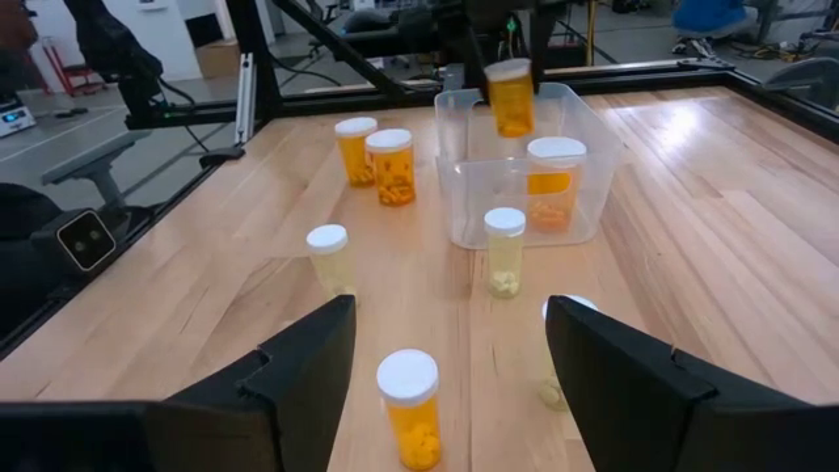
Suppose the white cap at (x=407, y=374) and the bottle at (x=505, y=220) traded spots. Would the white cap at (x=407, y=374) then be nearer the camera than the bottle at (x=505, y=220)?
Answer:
No.
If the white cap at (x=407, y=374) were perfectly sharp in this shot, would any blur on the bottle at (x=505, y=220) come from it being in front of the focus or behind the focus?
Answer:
Behind the focus.
